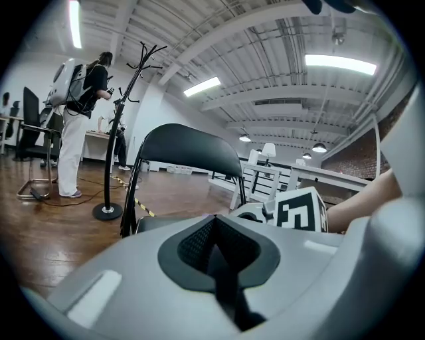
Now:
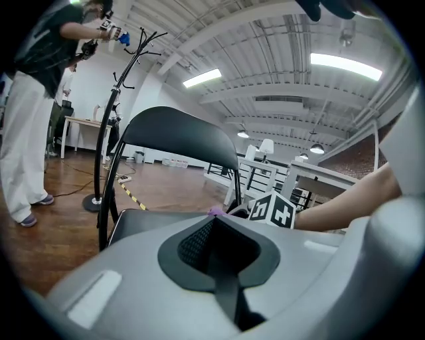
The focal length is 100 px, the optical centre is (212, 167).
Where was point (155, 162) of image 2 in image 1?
[160, 170]
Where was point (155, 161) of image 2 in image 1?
[160, 169]
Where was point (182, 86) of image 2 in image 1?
[183, 95]
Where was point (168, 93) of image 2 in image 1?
[169, 102]
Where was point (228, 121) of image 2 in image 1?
[230, 126]
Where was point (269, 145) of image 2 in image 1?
[271, 149]
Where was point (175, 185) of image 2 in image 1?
[181, 192]
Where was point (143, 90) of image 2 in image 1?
[145, 100]
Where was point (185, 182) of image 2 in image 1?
[190, 188]
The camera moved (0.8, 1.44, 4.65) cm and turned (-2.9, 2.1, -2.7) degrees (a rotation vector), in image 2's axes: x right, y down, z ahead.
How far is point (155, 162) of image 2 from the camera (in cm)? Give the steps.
Match in image 1: (160, 170)
Lens distortion: too large to triangulate
Depth ≈ 291.3 cm
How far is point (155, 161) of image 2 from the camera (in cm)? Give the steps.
Match in image 1: (160, 169)
Lens distortion: too large to triangulate
Depth ≈ 292.8 cm
